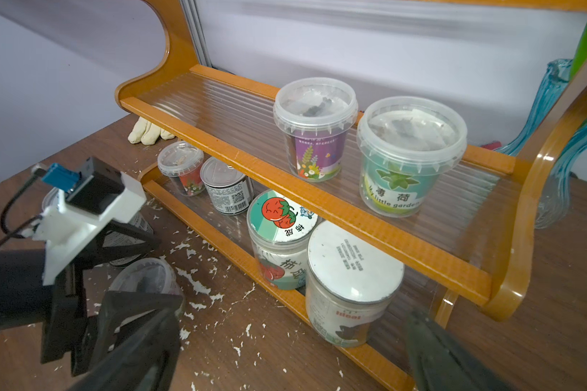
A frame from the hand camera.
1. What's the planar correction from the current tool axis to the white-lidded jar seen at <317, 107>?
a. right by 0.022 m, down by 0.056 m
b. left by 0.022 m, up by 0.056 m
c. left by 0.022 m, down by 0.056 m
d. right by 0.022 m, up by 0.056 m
d
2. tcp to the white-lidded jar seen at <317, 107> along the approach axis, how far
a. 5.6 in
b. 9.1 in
a
